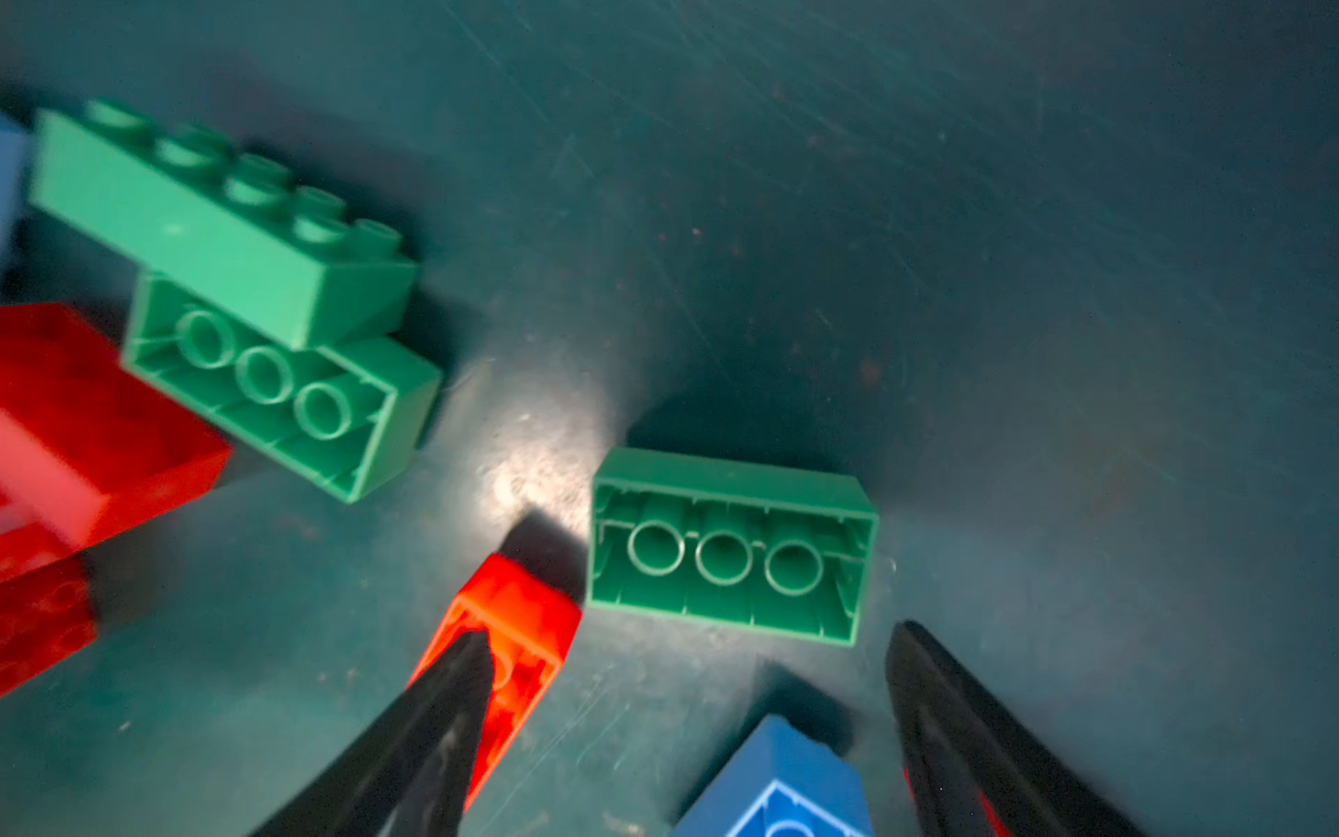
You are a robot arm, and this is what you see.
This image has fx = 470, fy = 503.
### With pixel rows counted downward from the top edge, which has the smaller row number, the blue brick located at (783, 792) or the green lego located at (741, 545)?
the green lego

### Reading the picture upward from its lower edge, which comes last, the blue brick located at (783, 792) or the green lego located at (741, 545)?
the green lego

